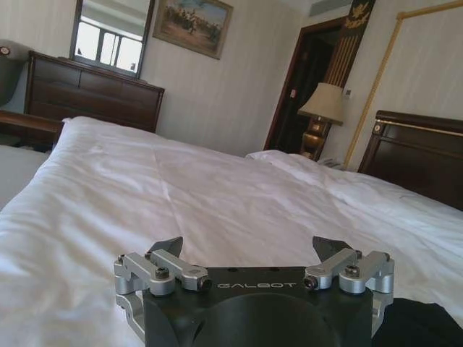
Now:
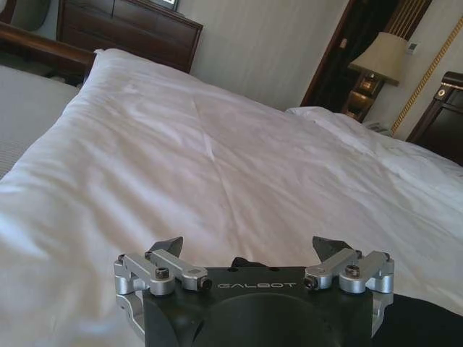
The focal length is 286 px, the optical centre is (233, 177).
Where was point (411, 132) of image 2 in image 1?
[360, 164]
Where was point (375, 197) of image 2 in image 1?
[317, 219]
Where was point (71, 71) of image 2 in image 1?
[40, 140]
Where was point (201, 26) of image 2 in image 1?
[163, 89]
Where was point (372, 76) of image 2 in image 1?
[319, 119]
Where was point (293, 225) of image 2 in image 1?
[236, 244]
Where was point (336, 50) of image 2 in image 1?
[287, 100]
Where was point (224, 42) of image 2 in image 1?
[186, 101]
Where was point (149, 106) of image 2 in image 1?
[113, 163]
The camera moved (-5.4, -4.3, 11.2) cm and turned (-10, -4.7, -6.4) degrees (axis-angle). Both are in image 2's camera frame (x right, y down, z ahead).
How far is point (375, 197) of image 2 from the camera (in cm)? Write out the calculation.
Same point in image 1: (317, 219)
Lens distortion: small
Corrected for the turn = (317, 219) rotated by (10, 4.7, 6.4) degrees = (339, 180)
Shift in x = 339 - 375 = -36 px
Pixels from centre = 339 - 233 = 106 px
Depth = (focal length * move right - pixels from centre * move ahead) / shift = (286 * (-5.4) - 106 * 11.2) / (-36) = (-1544.4 - 1187.2) / (-36) = -2731.6 / (-36) = 75.9 cm
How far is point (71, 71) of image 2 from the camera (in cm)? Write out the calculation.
Same point in image 1: (40, 140)
Lens distortion: small
Corrected for the turn = (40, 140) rotated by (10, 4.7, 6.4) degrees = (73, 71)
Shift in x = 73 - 71 = 2 px, too small to triangulate
Depth by eye ≈ 244.2 cm
